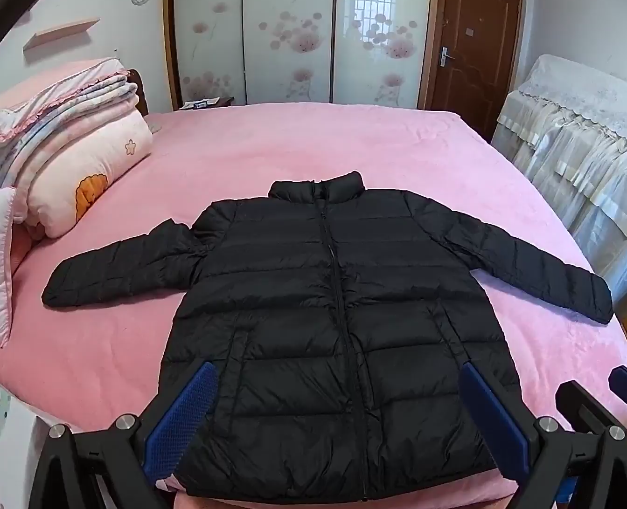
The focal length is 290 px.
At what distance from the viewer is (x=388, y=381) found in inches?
12.18

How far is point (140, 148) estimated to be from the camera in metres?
0.950

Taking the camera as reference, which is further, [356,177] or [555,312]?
[356,177]

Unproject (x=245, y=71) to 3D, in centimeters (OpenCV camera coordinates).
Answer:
(-57.3, -150.7, 196.6)

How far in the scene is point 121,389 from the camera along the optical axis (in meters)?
0.327

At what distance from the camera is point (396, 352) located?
0.342 metres

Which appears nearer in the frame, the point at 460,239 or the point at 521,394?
the point at 521,394

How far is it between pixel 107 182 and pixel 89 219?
195 mm

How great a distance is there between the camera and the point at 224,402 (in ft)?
0.976

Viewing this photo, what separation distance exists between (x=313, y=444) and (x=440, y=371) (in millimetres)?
178

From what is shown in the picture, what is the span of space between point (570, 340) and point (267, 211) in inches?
25.83

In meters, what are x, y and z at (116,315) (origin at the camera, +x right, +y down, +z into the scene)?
(-0.362, 0.101, 0.428)

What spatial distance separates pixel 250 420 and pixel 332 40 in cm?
235.2

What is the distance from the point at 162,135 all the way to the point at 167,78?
121.7 centimetres

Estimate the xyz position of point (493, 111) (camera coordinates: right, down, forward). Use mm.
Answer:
(1862, -1583, 2351)

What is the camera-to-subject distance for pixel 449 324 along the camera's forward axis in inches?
14.51

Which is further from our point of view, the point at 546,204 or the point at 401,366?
the point at 546,204

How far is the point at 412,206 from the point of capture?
0.595 metres

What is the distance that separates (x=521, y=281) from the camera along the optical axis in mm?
432

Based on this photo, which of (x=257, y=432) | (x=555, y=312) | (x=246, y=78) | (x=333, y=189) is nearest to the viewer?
(x=257, y=432)

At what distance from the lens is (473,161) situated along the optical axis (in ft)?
2.920

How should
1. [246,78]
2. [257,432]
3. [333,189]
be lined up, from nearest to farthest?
1. [257,432]
2. [333,189]
3. [246,78]

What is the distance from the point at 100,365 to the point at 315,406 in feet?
1.186
